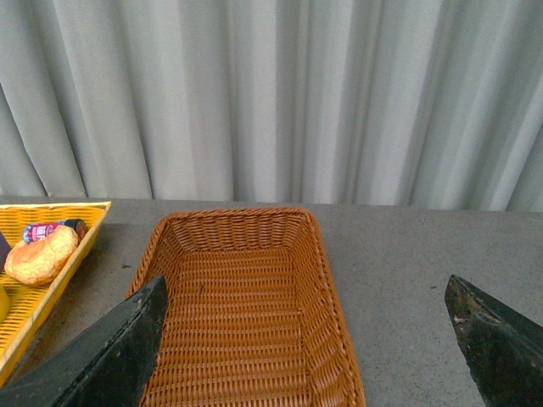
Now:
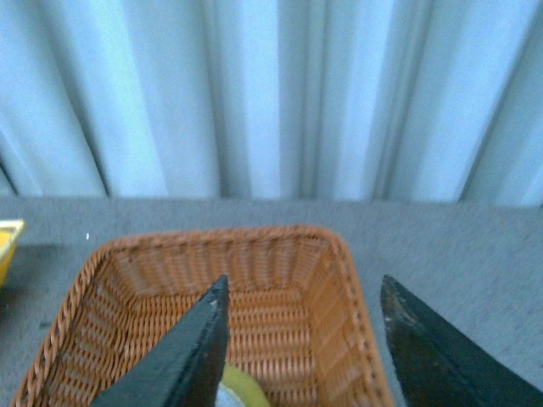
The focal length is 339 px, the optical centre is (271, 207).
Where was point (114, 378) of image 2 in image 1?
[175, 288]
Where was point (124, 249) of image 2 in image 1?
[178, 218]
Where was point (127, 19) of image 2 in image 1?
[186, 83]
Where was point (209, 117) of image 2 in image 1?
[230, 143]
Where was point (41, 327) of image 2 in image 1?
[123, 267]
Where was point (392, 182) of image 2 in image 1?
[354, 191]
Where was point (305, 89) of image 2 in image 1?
[293, 127]
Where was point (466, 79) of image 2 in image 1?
[392, 122]
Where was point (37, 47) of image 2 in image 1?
[125, 97]
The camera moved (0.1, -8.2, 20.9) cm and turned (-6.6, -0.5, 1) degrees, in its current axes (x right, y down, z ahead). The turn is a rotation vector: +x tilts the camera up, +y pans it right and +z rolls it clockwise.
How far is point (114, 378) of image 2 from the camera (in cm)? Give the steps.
Match in image 1: (175, 288)
Lens distortion: small
With the camera's turn undone = (175, 288) rotated by (6.6, 0.5, -1) degrees = (181, 249)
Shift in y = 249 − 378 = -129 px
Pixels from centre = 249 − 207 = 42 px
Depth = (focal length × move down − pixels from centre × move ahead) ÷ shift = (339 × (-8.2) − 42 × 20.9) ÷ (-129) = (-2779.8 − 877.8) ÷ (-129) = -3657.6 ÷ (-129) = 28.4 cm
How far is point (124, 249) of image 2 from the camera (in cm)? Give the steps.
Match in image 1: (178, 218)
Lens distortion: small
With the camera's turn undone = (178, 218) rotated by (6.6, 0.5, -1) degrees = (181, 181)
Shift in y = 181 − 249 = -68 px
Pixels from centre = 181 − 207 = -26 px
Depth = (focal length × move down − pixels from centre × move ahead) ÷ shift = (339 × (-8.2) − (-26) × 20.9) ÷ (-68) = (-2779.8 − (-543.4)) ÷ (-68) = -2236.4 ÷ (-68) = 32.9 cm
